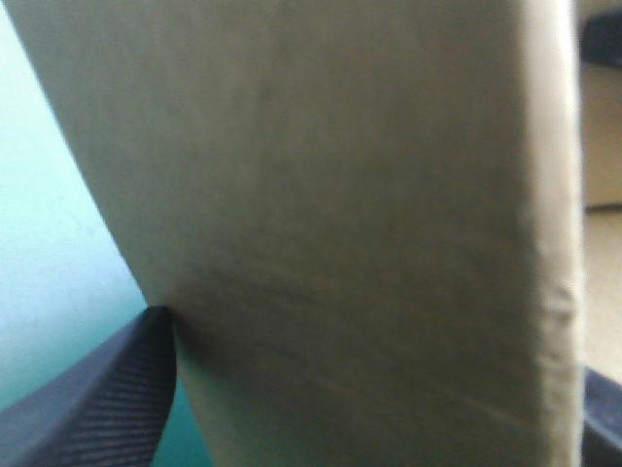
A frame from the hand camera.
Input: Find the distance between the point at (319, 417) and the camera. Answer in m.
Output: 0.094 m from the camera.
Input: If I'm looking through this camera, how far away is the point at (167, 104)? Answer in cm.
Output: Approximately 8.3 cm.
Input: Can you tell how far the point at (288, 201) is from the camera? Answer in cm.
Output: That's 7.3 cm.
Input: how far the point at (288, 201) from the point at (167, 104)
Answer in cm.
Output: About 2.9 cm.
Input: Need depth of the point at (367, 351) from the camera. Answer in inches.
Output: Around 3.0 in.
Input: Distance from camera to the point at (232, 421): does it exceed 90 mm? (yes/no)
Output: yes
